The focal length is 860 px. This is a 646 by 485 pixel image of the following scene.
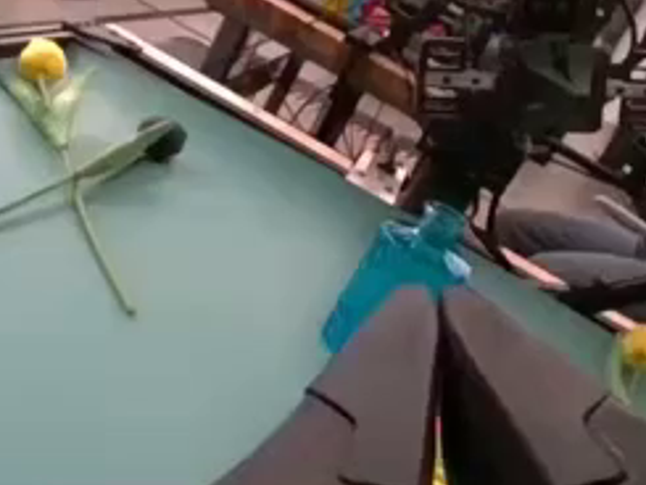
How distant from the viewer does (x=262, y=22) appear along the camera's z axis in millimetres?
1782

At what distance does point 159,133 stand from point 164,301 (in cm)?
19.5

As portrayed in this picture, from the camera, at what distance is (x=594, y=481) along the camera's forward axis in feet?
0.201

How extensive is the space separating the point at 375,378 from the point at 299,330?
470 mm

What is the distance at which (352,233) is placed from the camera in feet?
2.419

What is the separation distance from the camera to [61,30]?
0.786m

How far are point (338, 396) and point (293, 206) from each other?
651 millimetres

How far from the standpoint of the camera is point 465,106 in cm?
60.6

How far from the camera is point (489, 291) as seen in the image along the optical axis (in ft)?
2.391

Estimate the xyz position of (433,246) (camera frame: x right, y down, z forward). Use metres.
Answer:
(0.067, 0.002, 0.515)

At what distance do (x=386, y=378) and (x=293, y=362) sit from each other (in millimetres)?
435

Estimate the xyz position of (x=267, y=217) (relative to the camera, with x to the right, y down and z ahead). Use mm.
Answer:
(-43, -21, 680)

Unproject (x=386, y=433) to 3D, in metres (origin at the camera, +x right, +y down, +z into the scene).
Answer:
(0.005, 0.015, 0.068)

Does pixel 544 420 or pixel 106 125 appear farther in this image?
pixel 106 125

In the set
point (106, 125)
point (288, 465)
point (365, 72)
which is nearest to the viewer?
point (288, 465)

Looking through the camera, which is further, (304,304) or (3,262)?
(304,304)

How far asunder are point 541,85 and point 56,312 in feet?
1.086

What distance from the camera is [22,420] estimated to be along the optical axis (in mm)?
367

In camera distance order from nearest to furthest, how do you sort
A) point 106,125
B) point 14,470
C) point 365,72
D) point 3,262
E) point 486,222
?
point 14,470 < point 3,262 < point 106,125 < point 486,222 < point 365,72

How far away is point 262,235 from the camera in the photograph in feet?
2.115

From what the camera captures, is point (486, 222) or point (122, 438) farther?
point (486, 222)

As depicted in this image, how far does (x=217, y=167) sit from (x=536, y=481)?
666mm

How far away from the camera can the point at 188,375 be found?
44.8 cm
